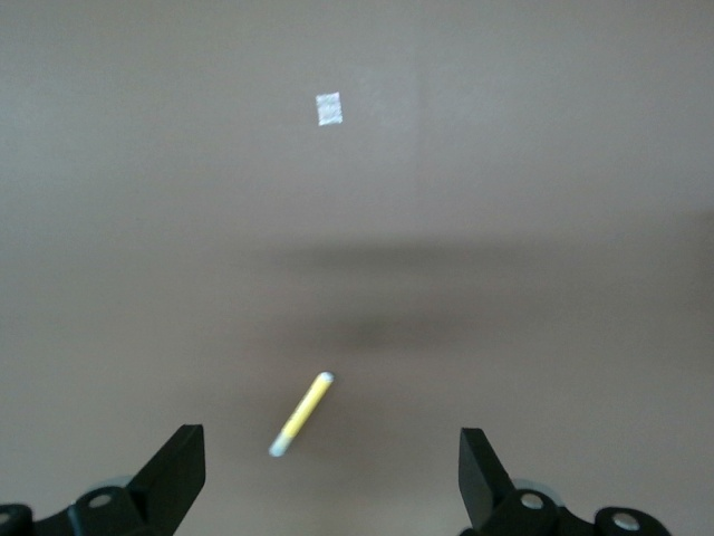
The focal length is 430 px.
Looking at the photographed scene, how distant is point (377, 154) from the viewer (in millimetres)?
451

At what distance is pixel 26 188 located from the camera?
1.631 feet

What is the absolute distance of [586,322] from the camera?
0.47 metres

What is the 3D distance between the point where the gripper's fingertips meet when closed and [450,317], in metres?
0.34

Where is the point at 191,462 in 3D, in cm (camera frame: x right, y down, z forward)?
(-5.5, 6.2, 13.9)

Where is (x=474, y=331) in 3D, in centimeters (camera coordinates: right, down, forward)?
(12.9, 6.6, 48.9)

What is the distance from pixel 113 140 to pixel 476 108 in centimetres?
39.2

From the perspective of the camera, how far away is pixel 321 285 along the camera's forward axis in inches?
19.41

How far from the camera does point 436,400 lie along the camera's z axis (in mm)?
516

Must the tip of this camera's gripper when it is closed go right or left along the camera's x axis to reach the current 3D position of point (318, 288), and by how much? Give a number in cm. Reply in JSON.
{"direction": "left", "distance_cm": 3.8}

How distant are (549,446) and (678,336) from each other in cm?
19.0

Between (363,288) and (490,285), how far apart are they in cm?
14.0

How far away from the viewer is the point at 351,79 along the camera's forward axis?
0.43 meters

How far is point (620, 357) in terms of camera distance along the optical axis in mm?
482

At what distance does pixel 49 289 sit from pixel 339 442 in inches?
15.98

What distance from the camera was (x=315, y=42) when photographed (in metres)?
0.43

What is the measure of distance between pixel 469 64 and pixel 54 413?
66.7cm

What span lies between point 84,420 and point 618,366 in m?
0.67

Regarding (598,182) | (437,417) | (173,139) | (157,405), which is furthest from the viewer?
(157,405)

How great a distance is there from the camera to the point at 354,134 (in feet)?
1.47

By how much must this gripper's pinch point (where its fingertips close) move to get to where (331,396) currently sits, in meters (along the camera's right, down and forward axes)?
(-0.025, 0.089, 0.363)

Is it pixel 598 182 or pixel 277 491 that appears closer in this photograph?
pixel 598 182

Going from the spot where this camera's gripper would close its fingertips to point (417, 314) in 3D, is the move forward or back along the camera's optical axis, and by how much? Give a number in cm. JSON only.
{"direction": "forward", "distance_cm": 32.7}

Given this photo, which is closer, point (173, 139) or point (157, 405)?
point (173, 139)

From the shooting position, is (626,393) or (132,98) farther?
(626,393)

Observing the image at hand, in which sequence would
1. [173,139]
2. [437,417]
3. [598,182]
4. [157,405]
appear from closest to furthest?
[598,182] → [173,139] → [437,417] → [157,405]

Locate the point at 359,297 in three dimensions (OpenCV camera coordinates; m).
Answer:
(-0.001, 0.028, 0.493)
